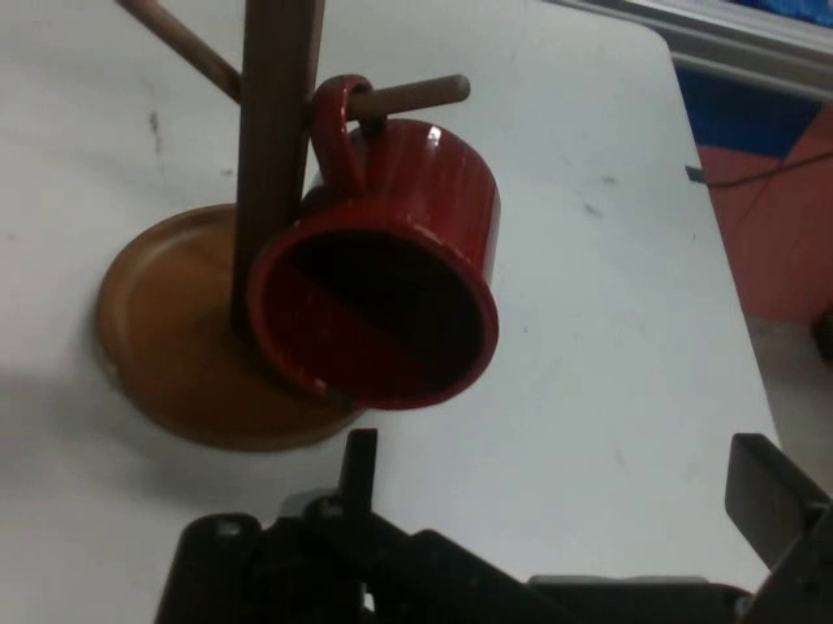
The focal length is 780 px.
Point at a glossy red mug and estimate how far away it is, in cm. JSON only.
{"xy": [392, 280], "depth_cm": 38.5}
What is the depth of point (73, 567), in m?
0.317
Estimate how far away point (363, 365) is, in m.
0.349
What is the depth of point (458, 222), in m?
0.303
